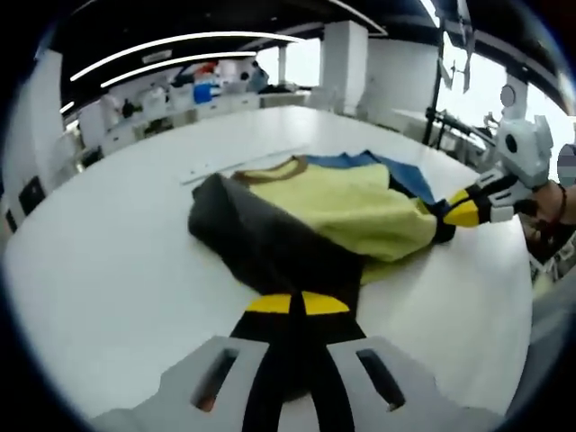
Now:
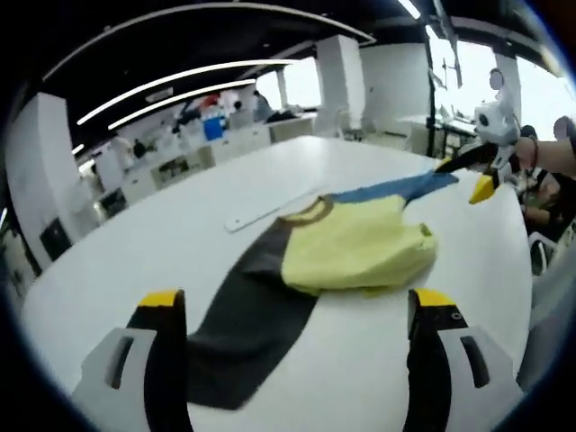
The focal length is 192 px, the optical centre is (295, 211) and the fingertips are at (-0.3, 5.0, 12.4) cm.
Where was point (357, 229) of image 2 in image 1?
[332, 194]
